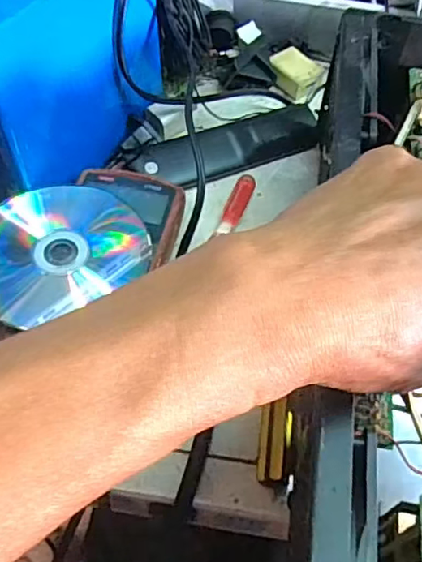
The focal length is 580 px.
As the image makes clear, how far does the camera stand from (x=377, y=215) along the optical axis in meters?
0.22

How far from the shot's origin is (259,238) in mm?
208

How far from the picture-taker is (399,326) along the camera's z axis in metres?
0.20

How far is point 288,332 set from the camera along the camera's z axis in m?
0.19

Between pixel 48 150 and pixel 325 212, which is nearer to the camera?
pixel 325 212

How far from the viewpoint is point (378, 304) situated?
200 millimetres

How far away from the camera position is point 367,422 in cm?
27.5

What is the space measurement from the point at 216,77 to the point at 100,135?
0.508 ft

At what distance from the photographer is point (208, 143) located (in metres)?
0.48

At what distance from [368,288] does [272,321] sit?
3.8cm

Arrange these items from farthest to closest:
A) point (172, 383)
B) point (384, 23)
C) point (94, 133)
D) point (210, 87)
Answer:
1. point (210, 87)
2. point (94, 133)
3. point (384, 23)
4. point (172, 383)

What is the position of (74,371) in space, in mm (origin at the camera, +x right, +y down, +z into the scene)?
(-40, 27, 174)

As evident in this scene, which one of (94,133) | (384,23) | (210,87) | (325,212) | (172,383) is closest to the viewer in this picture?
(172,383)

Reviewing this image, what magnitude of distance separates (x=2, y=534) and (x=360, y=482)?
5.24 inches

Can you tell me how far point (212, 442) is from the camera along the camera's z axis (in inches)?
14.39

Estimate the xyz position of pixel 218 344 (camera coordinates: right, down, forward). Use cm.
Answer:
(0.2, 2.0, 18.2)

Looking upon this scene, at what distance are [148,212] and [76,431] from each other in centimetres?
25.8

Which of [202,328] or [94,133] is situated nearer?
[202,328]

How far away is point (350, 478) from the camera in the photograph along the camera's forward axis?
0.23 meters

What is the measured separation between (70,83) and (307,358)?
0.30 m

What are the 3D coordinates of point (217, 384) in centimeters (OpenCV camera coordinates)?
(0.2, 3.2, 18.2)

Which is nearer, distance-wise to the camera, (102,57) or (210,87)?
(102,57)
